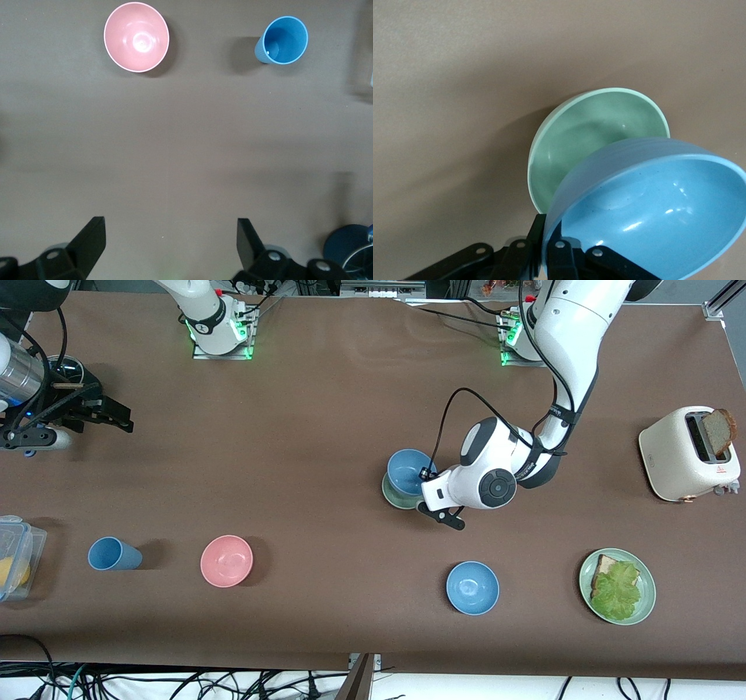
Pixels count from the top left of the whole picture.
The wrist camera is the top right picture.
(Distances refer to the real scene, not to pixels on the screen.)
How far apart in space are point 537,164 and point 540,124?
0.128ft

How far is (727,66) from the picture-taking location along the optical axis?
26.9 cm

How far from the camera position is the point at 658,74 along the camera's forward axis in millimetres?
244

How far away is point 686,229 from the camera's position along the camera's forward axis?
16.3cm

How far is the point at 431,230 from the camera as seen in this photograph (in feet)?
0.728

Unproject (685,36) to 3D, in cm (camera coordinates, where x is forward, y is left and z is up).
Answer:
(23.8, -13.2, 11.2)

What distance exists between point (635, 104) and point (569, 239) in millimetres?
139

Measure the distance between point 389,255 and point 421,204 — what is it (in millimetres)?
62

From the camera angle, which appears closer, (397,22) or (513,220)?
(397,22)

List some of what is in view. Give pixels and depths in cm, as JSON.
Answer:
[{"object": "blue bowl", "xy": [653, 210], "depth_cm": 17.5}, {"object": "green bowl", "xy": [588, 131], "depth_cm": 23.3}]

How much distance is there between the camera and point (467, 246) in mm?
240

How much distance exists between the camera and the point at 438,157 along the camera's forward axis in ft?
0.659

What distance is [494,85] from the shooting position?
0.195m

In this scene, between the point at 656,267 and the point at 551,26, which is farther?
the point at 551,26

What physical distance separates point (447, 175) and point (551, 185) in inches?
3.90

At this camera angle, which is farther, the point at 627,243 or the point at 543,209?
the point at 543,209

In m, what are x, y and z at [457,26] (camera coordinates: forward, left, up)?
(0.173, 0.080, 0.090)

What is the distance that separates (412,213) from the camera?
0.690ft
